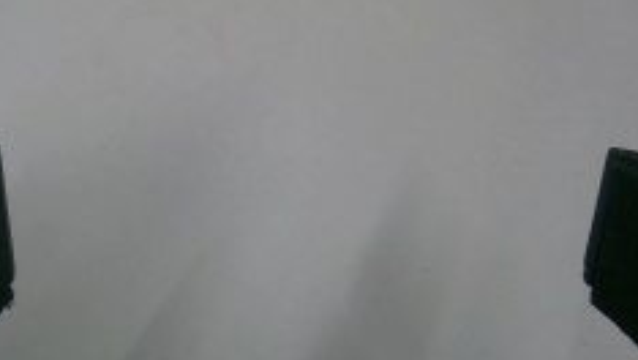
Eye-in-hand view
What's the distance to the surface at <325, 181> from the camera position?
About 16.7 centimeters.
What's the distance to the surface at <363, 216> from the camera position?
About 16.3 centimeters.
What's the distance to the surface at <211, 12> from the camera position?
About 19.3 centimeters.
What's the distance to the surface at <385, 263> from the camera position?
About 15.8 centimeters.
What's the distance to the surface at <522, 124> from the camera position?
About 19.5 centimeters.
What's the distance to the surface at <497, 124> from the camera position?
About 19.3 centimeters.
